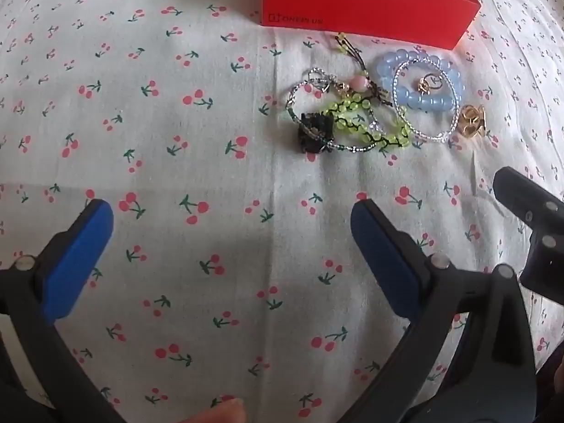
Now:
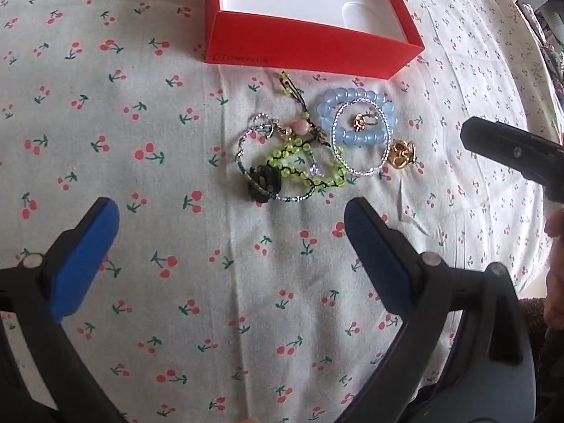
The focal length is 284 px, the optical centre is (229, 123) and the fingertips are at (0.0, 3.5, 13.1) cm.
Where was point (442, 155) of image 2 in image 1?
[516, 133]
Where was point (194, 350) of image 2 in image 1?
[208, 323]
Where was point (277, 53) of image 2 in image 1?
[332, 12]
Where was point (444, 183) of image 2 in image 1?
[521, 161]
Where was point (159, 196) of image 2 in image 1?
[202, 140]
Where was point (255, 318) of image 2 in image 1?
[290, 291]
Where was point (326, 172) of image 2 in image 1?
[388, 130]
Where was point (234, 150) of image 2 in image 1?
[286, 98]
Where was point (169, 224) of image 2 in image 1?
[207, 169]
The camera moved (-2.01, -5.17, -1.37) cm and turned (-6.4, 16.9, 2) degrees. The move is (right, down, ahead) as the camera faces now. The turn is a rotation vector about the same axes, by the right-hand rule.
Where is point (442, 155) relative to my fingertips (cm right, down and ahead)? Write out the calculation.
Same point in image 1: (516, 133)
Lens distortion: too large to triangulate
Estimated depth ≈ 22.1 cm
Right of the camera ≈ 21.1 cm
Down from the camera ≈ 3.2 cm
Offset = (right, down, depth) − fingertips = (21.1, 3.2, 22.1) − (0.0, 3.5, 13.1) = (21.1, -0.3, 9.0) cm
Between the fingers? no
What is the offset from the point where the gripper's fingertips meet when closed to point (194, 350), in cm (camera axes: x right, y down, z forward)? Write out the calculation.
Same point in image 1: (208, 323)
Lens distortion: too large to triangulate
Estimated depth ≈ 12.9 cm
Right of the camera ≈ -2.1 cm
Down from the camera ≈ 13.7 cm
Offset = (right, down, depth) − fingertips = (-2.1, 13.7, 12.9) − (0.0, 3.5, 13.1) = (-2.1, 10.2, -0.2) cm
Between the fingers? no
